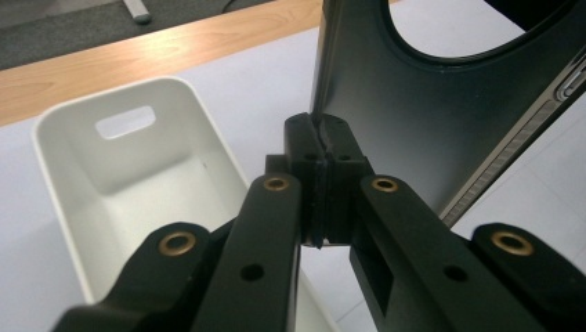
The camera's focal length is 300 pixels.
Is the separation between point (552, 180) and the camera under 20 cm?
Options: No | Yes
No
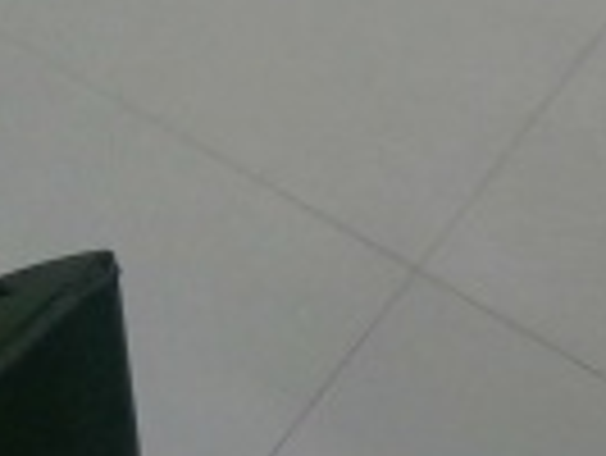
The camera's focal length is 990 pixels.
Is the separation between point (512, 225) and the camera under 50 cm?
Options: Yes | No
Yes
